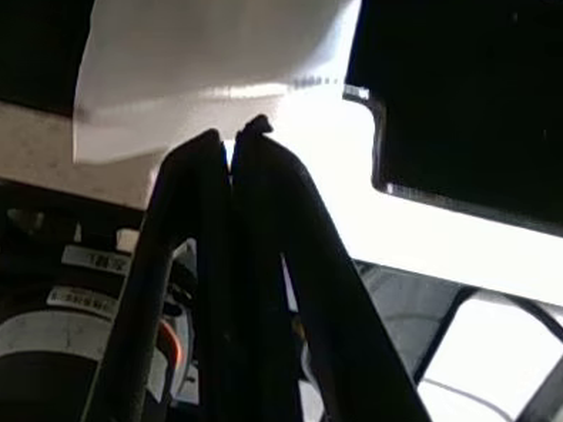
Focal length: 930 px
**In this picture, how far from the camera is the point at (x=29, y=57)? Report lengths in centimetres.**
approximately 13.8 cm

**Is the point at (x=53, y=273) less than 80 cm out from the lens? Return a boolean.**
true

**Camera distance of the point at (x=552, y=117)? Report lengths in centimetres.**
approximately 15.2 cm

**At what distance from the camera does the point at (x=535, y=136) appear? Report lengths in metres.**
approximately 0.150 m

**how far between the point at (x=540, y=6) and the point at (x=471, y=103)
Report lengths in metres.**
approximately 0.022 m

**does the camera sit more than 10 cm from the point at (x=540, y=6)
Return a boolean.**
true

